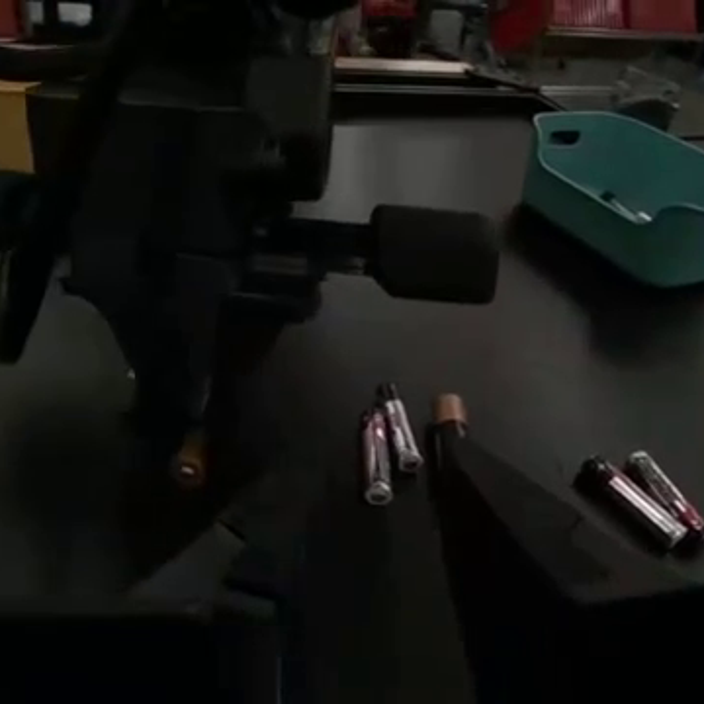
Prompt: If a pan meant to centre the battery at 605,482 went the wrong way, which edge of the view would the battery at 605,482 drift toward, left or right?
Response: right

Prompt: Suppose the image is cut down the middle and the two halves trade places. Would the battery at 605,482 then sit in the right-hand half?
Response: no

